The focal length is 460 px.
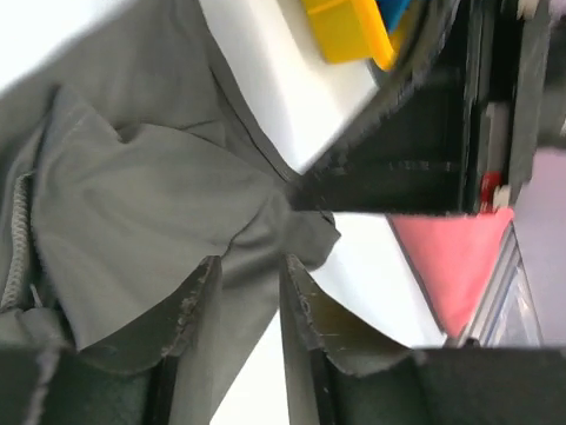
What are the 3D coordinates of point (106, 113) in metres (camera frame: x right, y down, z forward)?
(-0.093, -0.052, 0.232)

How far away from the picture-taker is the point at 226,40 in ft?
0.99

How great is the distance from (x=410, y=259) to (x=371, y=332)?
0.41 m

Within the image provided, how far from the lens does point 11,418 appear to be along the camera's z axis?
0.097 feet

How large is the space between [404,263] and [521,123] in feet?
0.99

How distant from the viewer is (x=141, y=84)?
0.816ft

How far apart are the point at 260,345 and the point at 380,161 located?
0.552 feet

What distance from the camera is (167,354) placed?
0.07 metres

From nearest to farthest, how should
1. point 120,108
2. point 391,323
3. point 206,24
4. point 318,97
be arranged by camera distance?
1. point 120,108
2. point 206,24
3. point 318,97
4. point 391,323

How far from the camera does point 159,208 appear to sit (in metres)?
0.25

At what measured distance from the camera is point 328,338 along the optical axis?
0.270 ft

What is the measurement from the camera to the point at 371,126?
0.686 feet

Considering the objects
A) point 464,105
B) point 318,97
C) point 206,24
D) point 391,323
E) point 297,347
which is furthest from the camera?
point 391,323

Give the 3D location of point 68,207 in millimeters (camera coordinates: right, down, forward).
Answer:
(-105, -3, 215)

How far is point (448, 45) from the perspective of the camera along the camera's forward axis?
0.20m

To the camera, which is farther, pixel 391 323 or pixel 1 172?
pixel 391 323

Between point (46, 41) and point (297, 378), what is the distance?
0.21 meters

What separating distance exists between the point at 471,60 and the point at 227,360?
21.6 cm

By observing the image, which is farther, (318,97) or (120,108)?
(318,97)

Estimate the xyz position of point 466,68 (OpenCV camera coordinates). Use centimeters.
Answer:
(7.4, -5.9, 19.0)

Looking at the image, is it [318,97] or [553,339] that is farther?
[553,339]

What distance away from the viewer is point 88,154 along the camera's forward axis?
22.4 cm

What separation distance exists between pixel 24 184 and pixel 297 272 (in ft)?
0.49
